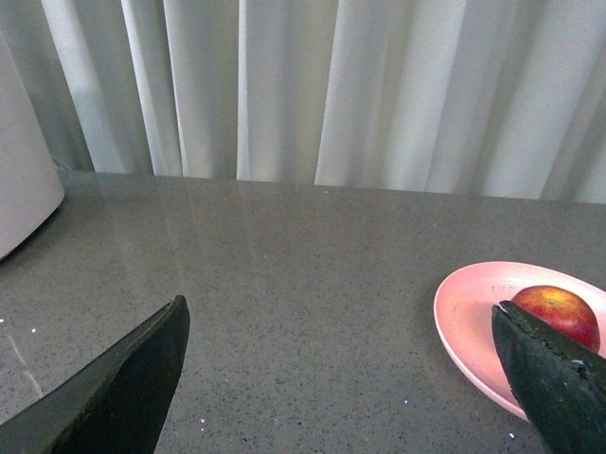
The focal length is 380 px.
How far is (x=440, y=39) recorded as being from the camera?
0.563m

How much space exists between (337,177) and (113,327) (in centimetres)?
46.3

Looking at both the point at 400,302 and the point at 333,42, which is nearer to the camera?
the point at 400,302

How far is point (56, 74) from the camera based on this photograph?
27.59 inches

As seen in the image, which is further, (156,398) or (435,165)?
(435,165)

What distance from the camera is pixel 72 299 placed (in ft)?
1.517

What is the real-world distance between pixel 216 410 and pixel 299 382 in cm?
8.0

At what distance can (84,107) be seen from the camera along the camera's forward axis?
2.311ft

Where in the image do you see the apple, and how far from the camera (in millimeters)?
(559, 313), 342 millimeters

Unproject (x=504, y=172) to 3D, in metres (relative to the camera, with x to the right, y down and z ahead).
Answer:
(0.364, -0.108, 0.677)

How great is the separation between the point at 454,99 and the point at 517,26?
12.8 centimetres

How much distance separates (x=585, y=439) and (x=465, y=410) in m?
0.304

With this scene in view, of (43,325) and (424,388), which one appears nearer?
(424,388)

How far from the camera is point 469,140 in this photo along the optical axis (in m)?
0.652

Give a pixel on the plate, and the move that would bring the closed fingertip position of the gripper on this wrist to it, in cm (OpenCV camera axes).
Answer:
(469, 323), offset (17.7, 8.0, 31.7)

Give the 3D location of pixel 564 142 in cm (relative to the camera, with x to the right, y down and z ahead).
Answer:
(44.9, -15.4, 64.0)

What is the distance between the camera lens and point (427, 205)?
2.192 ft

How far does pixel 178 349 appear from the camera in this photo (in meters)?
0.094

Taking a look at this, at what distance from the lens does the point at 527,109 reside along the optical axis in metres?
0.610
